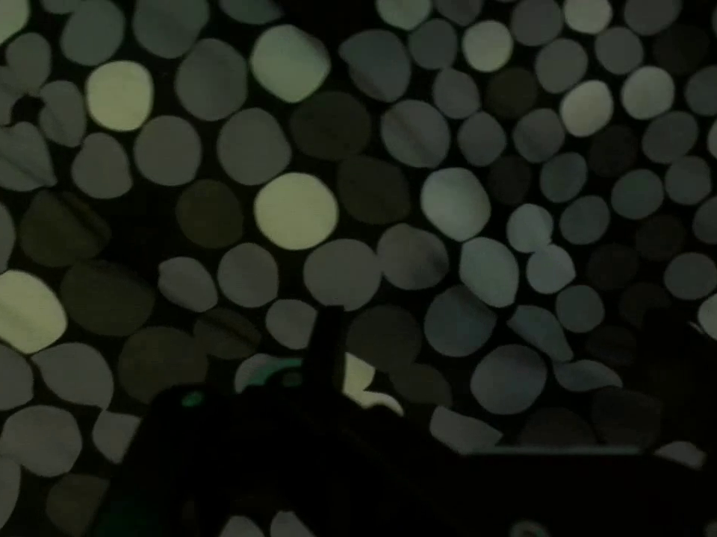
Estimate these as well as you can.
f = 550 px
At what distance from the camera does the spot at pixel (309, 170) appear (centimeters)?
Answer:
31.3 centimeters
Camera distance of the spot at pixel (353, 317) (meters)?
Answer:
0.318 meters
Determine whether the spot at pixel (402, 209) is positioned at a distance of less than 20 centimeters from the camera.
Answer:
No
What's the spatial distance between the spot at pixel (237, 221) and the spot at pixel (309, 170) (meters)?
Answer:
0.054 meters
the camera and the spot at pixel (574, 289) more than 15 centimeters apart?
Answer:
Yes
